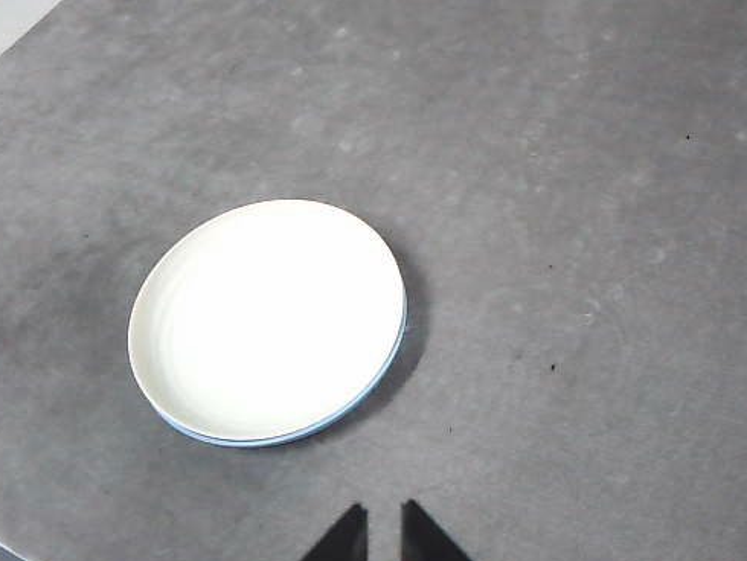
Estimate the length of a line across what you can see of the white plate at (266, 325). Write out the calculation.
Actual size ≈ 19.8 cm
Edge pixels: (141, 386), (393, 260)
Size in the image = √((393 − 141)² + (386 − 260)²) = 282 px
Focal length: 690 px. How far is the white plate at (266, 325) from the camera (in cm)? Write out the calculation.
Distance from the camera = focal length × actual size / size in the image = 690 × 19.8 / 282 = 48.4 cm
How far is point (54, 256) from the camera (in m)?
0.61
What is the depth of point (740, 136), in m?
0.54
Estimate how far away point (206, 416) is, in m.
0.47
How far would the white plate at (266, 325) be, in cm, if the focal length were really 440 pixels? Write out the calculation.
Distance from the camera = focal length × actual size / size in the image = 440 × 19.8 / 282 = 30.9 cm
